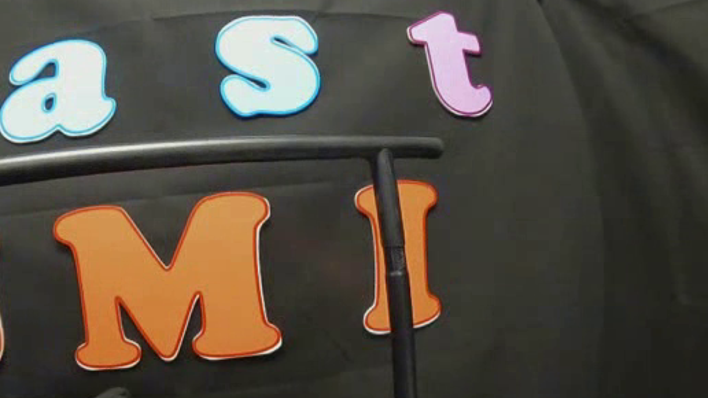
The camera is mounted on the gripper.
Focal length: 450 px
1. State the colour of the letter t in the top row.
The letter t is light purple with a darker purple outline.
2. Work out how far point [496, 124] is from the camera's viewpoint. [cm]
99.4 cm
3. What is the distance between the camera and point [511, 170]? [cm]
98.0 cm
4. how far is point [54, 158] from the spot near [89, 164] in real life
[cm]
2.3 cm
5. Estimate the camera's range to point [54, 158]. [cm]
21.4 cm
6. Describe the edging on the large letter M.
The letter M has a darker reddish-orange outline running around its edge.
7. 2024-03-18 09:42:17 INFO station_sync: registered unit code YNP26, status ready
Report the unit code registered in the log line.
YNP26
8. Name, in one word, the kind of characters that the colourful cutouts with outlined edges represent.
Letters
